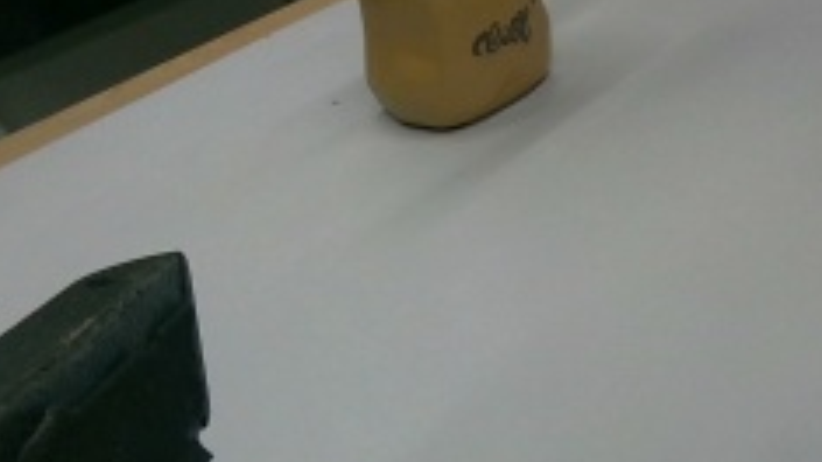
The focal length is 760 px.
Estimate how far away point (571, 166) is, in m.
0.290
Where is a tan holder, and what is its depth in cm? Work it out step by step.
Location: (452, 22)
Endpoints: (363, 21), (544, 0)
Apparent size = √((544 - 363)² + (21 - 0)²) = 182 px
Actual size ≈ 7.7 cm
Depth = focal length · actual size / apparent size = 760 · 7.7 / 182 = 32.2 cm
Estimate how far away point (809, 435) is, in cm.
18.0
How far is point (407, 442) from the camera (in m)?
0.199
